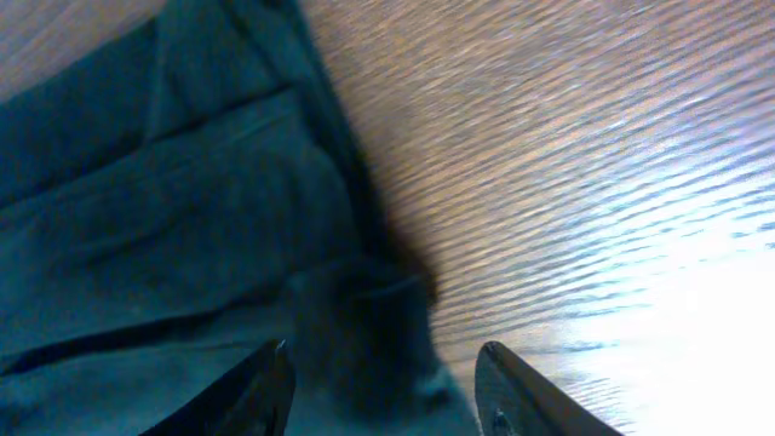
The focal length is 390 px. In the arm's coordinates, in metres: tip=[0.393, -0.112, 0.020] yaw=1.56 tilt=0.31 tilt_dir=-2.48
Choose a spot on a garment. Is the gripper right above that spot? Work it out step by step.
Garment: pixel (189, 211)
Spot straight below the gripper: (400, 314)
Offset right in the image ~ -0.069 m
Offset up in the image ~ 0.029 m
Image right, in the arm's axes = (cos(yaw), sin(yaw)) = (cos(1.56), sin(1.56)) = (0.011, 1.000)
Image up, in the arm's axes = (-sin(yaw), cos(yaw)) = (-1.000, 0.011)
Move = offset right * image right + offset up * image up = -0.069 * (0.011, 1.000) + 0.029 * (-1.000, 0.011) = (-0.030, -0.069) m
Target = tip + move = (0.393, -0.112) + (-0.030, -0.069) = (0.363, -0.181) m
Distance to move = sqrt((-0.030)**2 + (-0.069)**2) = 0.075 m
Lined up (within 0.02 m)? 0.075 >= 0.02, so no
